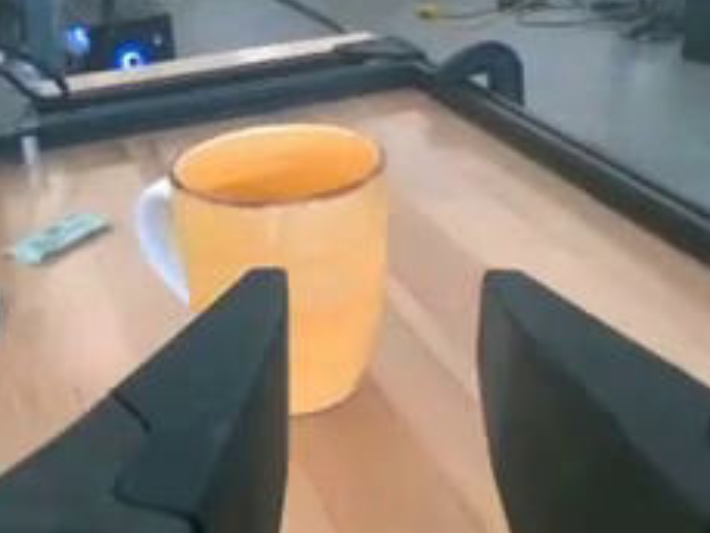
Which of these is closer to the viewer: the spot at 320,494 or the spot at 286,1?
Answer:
spot at 320,494
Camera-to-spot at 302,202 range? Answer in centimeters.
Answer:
36.8
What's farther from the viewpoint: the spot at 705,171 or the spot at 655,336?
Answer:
spot at 705,171
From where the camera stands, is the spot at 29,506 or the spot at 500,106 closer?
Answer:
spot at 29,506
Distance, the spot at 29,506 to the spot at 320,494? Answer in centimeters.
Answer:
32.2
